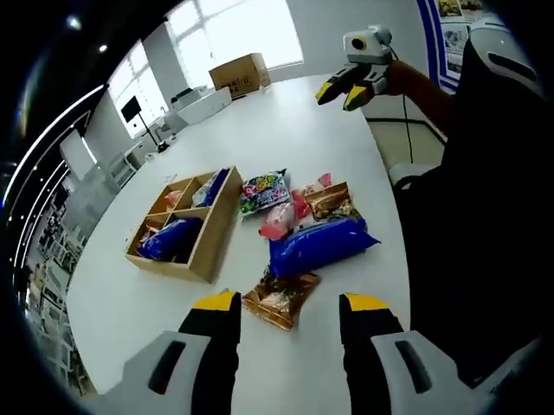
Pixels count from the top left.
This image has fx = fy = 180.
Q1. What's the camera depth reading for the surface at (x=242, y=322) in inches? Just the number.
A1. 6.8

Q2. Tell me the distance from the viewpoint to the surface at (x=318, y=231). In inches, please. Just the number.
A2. 7.1

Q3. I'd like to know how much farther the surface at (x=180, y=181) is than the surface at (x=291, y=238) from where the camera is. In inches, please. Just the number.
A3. 6.3

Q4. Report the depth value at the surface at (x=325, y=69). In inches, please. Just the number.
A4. 65.2

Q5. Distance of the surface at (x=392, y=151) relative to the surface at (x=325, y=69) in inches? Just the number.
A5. 49.6

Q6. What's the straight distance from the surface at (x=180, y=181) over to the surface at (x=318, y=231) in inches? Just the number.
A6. 12.9

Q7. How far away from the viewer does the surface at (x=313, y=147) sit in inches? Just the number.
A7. 14.9

